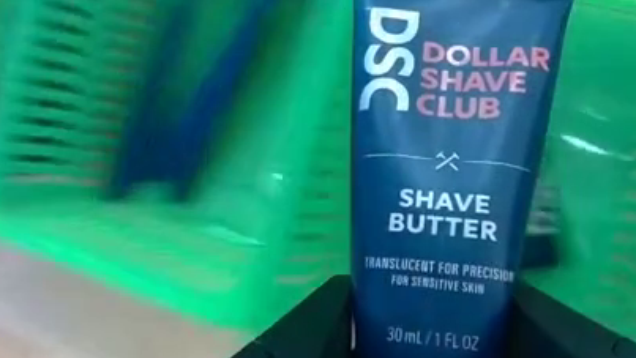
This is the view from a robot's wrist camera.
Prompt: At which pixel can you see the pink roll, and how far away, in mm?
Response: Pink roll not found

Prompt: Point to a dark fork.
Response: Dark fork not visible

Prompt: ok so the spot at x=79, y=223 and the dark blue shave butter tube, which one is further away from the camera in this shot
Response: The spot at x=79, y=223

